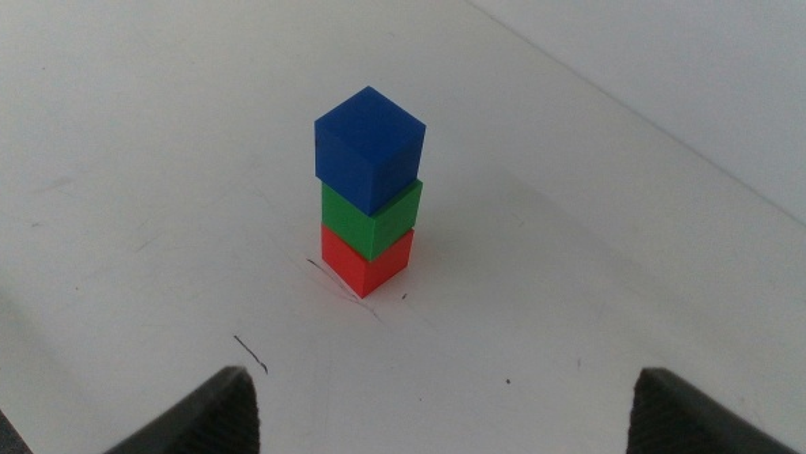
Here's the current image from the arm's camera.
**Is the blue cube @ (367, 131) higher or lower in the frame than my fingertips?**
The blue cube @ (367, 131) is higher in the frame.

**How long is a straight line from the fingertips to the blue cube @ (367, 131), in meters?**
Around 0.277 m, I'd say.

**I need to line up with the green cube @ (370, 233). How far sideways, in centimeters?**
3.6 cm to the left, more or less.

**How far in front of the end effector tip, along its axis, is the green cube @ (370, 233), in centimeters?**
29.3 cm.

